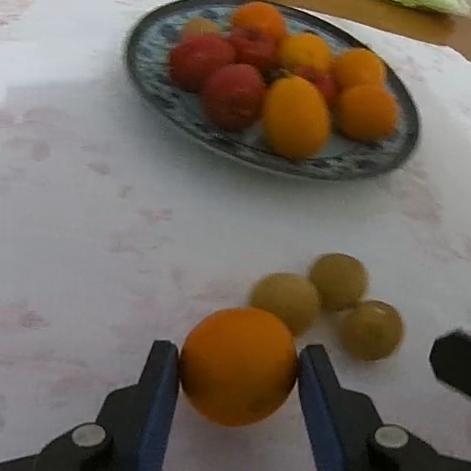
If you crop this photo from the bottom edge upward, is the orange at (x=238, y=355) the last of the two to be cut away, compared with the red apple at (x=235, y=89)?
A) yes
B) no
B) no
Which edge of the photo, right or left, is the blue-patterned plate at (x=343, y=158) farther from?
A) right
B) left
B) left
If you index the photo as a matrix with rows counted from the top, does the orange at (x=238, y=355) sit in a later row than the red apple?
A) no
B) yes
B) yes
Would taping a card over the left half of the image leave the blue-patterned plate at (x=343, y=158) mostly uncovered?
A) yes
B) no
A) yes
